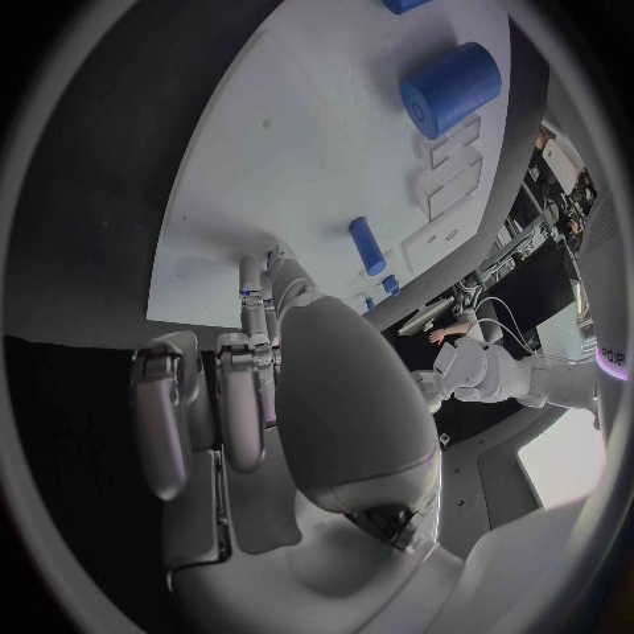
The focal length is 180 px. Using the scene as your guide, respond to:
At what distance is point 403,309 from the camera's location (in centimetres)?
56.9

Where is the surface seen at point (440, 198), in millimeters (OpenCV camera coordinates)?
(119, -88, 126)

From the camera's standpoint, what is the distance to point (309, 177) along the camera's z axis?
0.096 meters

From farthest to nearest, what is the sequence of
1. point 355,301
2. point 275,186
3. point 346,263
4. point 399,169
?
point 355,301 → point 346,263 → point 399,169 → point 275,186

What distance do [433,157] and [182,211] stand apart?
0.577 ft

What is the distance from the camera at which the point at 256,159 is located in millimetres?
76

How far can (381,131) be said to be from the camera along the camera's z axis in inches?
3.39

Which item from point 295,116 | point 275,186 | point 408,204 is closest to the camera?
point 295,116

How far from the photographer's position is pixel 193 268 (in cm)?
12.2

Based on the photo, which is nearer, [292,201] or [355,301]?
[292,201]

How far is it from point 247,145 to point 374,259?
99mm

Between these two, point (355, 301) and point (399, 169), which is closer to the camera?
point (399, 169)

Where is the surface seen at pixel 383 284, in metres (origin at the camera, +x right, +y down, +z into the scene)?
(0.112, -0.040, 0.264)

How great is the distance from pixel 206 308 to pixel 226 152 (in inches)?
5.52

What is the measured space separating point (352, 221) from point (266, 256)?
74 mm

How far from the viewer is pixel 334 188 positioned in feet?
0.352

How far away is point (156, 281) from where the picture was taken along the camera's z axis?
0.380 feet

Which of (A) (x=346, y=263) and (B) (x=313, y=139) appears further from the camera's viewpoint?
(A) (x=346, y=263)

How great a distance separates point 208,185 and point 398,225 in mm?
181

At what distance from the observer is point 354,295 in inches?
11.31

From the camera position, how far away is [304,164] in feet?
0.290

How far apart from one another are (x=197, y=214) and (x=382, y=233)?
16.9 centimetres

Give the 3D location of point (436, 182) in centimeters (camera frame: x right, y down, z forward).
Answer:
(10.7, -9.2, 11.4)
